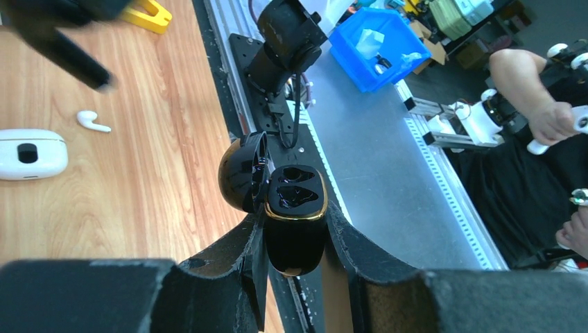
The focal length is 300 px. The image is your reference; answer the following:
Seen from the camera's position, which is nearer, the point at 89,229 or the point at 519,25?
the point at 89,229

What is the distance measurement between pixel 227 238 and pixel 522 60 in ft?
3.231

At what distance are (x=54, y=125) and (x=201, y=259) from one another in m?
0.309

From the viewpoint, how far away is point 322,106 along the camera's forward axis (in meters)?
0.571

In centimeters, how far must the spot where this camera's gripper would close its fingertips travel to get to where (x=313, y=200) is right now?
4.0

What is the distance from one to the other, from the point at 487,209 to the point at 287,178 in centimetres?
104.3

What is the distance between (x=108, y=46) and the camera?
0.367m

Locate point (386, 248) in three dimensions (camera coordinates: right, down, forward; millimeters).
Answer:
(140, 127, 483)

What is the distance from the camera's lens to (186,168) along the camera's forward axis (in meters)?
0.349

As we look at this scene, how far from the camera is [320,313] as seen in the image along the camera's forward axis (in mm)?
362

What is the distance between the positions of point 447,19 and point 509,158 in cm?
326.8

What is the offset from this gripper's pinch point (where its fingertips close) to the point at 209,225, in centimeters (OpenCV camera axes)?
(-9.8, 4.5, 18.4)

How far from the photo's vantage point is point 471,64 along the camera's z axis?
4421 millimetres

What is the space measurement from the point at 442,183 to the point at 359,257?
2.306ft

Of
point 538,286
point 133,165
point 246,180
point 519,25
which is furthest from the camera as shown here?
point 519,25

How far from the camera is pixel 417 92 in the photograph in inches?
122.32

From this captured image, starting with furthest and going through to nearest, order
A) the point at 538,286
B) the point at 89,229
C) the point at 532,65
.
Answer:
the point at 532,65 → the point at 89,229 → the point at 538,286

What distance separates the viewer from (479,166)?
3.283ft

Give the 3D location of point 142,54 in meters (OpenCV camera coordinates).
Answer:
(-0.206, -0.151, 0.391)

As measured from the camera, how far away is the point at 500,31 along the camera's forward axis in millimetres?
4562

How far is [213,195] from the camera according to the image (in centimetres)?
35.3

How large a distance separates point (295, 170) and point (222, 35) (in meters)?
0.462

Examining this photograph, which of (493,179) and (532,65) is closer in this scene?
(532,65)

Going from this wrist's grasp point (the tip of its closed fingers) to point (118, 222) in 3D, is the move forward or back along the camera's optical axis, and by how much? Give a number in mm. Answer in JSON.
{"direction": "forward", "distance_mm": 133}

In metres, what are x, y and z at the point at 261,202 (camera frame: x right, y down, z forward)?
(-0.015, 0.013, 0.119)

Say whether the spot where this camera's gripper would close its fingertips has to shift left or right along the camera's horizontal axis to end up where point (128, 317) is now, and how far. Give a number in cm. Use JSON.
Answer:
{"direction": "left", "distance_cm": 1.6}

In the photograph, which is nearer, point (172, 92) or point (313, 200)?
point (313, 200)
